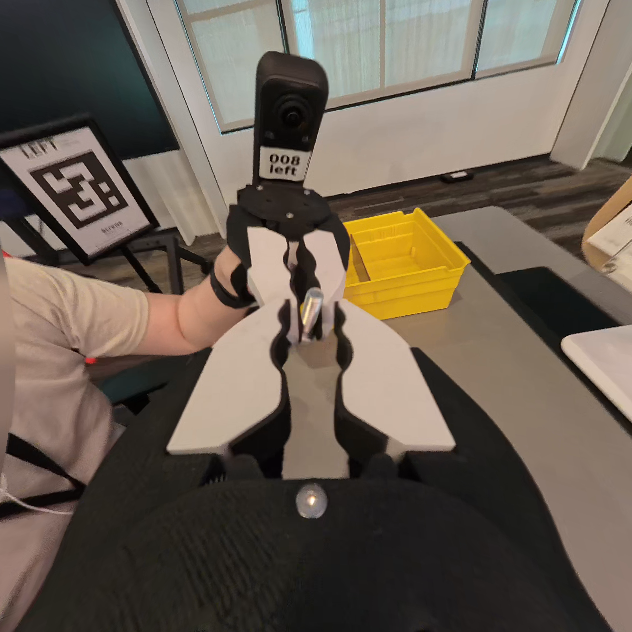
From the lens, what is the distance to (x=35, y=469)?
29.6 cm

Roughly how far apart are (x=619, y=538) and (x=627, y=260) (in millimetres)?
270

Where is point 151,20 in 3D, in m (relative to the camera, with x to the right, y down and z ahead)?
(-1.144, -2.049, 1.841)

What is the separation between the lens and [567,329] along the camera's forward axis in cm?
40.4

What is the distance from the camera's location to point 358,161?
2.555 meters

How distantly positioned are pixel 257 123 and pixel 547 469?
42.8 centimetres

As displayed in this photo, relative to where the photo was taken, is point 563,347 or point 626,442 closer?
point 626,442

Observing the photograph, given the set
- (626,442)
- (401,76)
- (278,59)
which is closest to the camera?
(278,59)

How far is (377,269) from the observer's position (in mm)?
589

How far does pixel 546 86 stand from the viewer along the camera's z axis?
2.293 meters

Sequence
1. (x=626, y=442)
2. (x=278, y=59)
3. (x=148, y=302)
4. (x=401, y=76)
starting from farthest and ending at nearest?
1. (x=401, y=76)
2. (x=148, y=302)
3. (x=626, y=442)
4. (x=278, y=59)

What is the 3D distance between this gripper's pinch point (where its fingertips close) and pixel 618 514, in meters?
0.366

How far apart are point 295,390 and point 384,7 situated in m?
2.929

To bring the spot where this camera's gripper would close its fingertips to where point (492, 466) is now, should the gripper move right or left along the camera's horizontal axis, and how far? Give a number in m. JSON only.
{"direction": "right", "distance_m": 0.042}

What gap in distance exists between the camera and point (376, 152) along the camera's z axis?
252.2cm

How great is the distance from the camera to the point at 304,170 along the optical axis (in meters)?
0.220

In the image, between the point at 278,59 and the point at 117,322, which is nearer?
the point at 278,59

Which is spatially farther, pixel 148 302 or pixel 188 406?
pixel 148 302

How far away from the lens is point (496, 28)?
2.087m

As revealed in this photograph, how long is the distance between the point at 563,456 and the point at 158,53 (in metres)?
2.914

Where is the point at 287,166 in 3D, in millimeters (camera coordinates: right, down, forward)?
(-23, -120, 212)

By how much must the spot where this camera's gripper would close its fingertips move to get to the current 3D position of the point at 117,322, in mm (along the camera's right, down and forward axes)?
(-280, 15, 232)

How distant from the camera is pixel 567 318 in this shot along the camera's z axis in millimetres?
418

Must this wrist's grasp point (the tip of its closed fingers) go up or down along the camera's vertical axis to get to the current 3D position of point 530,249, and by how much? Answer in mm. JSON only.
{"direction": "up", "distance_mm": 134}

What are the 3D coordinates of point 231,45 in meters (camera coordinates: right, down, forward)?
(-0.649, -2.090, 2.047)

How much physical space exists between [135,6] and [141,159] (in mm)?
904

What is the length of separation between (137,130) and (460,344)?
4.720 ft
